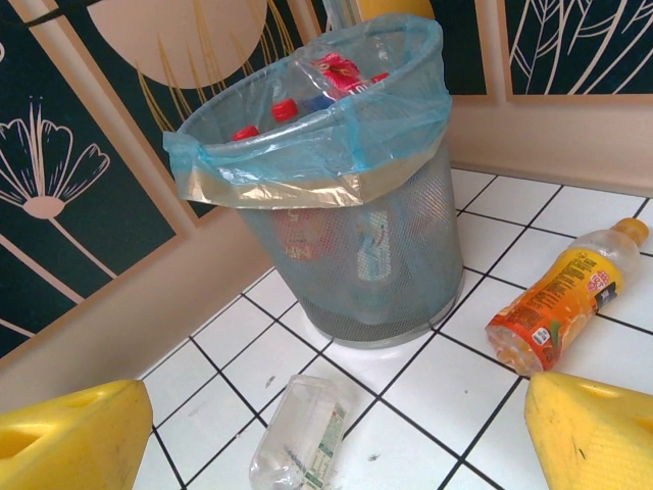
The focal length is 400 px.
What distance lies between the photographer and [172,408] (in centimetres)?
50.5

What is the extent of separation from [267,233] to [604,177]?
486 mm

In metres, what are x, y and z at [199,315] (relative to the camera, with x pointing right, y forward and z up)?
(-0.219, 0.694, -0.115)

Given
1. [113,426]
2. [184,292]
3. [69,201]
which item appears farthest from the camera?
[184,292]

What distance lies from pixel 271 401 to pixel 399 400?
0.149 meters

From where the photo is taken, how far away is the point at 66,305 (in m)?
0.561

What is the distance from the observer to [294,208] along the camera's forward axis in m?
0.311

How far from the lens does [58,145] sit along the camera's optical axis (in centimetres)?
50.6

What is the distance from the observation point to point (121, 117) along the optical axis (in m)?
0.543

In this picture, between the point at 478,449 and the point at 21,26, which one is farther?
the point at 21,26

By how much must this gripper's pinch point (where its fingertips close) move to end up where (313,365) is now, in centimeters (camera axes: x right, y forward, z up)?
(-1.7, 38.5, -10.4)

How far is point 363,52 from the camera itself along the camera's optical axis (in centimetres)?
45.2

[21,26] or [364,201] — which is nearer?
[364,201]

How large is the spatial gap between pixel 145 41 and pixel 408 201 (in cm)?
43.5

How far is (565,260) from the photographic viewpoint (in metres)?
0.391

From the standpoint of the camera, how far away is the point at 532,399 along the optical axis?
0.295 ft

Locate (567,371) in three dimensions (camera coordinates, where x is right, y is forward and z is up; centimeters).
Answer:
(22.2, 36.7, -11.2)

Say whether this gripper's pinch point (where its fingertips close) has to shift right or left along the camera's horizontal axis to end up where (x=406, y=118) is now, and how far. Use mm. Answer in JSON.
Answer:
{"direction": "right", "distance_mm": 60}

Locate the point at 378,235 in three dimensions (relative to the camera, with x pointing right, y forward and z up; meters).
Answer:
(0.046, 0.358, 0.012)

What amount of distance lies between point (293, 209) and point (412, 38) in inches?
8.44

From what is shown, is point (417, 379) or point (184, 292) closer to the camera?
point (417, 379)

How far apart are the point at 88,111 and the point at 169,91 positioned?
0.367ft

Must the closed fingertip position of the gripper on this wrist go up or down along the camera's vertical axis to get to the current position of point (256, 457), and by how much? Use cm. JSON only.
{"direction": "down", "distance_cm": 14.8}

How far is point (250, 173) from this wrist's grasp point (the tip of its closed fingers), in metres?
0.237

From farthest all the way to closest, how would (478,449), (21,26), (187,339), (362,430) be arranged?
(187,339), (21,26), (362,430), (478,449)

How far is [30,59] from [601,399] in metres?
0.612

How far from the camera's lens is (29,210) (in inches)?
19.89
